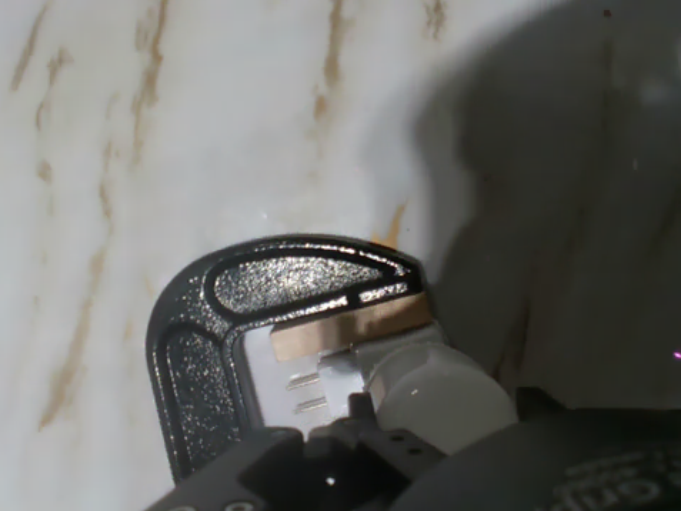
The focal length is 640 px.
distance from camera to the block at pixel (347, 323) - 0.301 m
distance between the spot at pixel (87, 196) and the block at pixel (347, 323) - 0.146 m
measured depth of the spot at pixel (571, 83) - 0.320 m
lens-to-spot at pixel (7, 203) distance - 0.324 m
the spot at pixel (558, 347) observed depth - 0.323 m
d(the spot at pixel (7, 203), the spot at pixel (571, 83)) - 0.287 m
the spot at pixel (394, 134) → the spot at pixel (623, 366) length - 0.161 m
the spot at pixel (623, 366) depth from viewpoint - 0.323 m
